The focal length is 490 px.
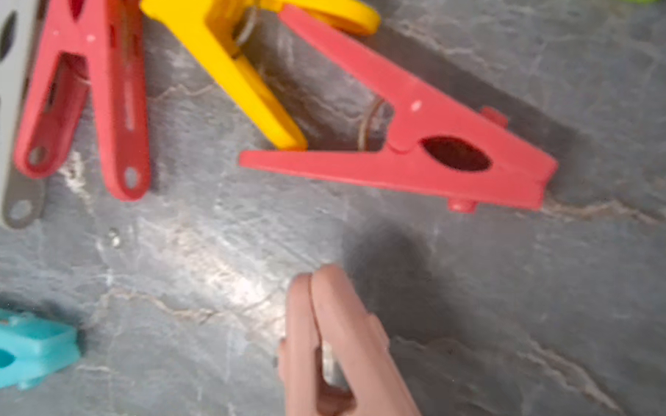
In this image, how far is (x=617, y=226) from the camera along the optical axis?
90 mm

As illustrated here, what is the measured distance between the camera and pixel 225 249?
10.8 centimetres

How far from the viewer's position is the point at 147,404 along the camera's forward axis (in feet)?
0.381

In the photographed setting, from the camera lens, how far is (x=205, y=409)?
0.112 m

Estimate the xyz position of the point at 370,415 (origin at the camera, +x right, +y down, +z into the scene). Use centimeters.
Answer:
(0.6, 3.4, 8.6)

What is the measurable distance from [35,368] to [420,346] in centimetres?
8.8

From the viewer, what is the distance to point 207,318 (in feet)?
0.362

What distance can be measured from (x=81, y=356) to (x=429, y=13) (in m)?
0.110

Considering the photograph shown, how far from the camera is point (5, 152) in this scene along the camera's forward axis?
0.108 metres

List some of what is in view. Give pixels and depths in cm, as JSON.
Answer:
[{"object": "peach clothespin", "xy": [373, 410], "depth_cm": 8.6}]

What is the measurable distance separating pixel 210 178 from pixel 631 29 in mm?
82

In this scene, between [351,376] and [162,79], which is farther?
[162,79]

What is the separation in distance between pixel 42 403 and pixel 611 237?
0.450 feet

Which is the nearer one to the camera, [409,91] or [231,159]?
[409,91]

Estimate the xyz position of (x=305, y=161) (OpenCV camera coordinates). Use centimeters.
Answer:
(-0.5, -0.8, 9.3)

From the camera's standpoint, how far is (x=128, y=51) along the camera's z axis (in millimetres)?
105

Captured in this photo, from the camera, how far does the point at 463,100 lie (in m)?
0.095
